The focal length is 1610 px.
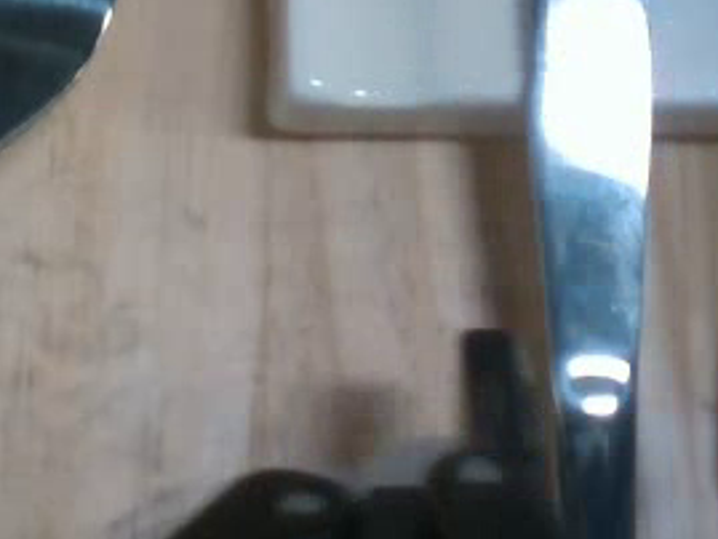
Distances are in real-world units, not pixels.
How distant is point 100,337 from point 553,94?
0.074 m

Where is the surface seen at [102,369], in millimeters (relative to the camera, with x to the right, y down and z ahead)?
(-37, 14, 233)

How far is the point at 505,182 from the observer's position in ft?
0.799

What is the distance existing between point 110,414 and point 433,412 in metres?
0.046

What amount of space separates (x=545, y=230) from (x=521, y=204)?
16 mm

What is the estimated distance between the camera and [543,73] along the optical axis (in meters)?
0.228

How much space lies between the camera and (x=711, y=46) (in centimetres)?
23.3

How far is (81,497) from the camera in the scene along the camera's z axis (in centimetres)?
23.0

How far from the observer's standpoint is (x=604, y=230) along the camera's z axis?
0.745ft

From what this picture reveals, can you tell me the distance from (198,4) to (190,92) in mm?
14

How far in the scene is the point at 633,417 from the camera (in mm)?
233

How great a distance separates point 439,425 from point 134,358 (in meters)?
0.045

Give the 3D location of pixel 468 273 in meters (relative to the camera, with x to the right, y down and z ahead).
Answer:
(0.016, 0.001, 0.241)

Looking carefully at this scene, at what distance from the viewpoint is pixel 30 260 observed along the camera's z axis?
235mm

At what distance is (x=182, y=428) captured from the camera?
233 millimetres

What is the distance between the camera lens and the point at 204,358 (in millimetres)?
235

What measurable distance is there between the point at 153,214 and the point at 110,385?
0.026m

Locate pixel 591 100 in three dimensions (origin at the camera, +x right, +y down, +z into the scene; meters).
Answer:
(0.033, -0.024, 0.228)
